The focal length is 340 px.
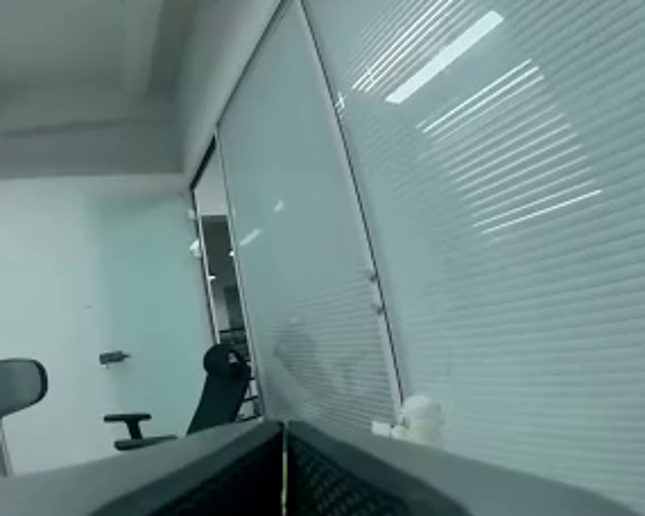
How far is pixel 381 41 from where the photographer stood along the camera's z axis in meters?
0.86

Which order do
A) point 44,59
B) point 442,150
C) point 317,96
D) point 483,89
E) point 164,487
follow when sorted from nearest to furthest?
1. point 164,487
2. point 483,89
3. point 442,150
4. point 317,96
5. point 44,59

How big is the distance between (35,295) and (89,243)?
0.56 metres

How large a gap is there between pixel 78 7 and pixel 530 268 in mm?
3138

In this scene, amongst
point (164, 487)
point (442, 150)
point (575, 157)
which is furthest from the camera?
point (442, 150)

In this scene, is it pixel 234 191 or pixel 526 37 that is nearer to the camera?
pixel 526 37

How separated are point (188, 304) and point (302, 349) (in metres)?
1.50

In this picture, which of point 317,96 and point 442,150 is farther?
point 317,96

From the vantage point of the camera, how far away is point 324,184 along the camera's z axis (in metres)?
1.14

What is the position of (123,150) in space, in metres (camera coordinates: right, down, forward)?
(-1.711, -0.938, 2.540)

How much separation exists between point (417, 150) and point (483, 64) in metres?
0.25

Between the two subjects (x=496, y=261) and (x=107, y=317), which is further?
(x=107, y=317)

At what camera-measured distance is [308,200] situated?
4.030 ft

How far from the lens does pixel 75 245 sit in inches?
84.24

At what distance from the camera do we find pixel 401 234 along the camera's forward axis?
0.89 m

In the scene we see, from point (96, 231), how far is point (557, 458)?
9.359 feet

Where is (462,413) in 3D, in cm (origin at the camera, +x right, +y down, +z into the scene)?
(34.4, 37.3, 75.8)

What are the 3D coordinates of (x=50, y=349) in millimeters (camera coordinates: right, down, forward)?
(-1863, 652, 1865)

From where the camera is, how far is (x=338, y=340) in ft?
3.76

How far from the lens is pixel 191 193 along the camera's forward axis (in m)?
2.77

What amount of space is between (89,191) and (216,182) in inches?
41.22

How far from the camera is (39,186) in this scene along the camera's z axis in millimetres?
2075

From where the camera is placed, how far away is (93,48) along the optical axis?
217.0 centimetres
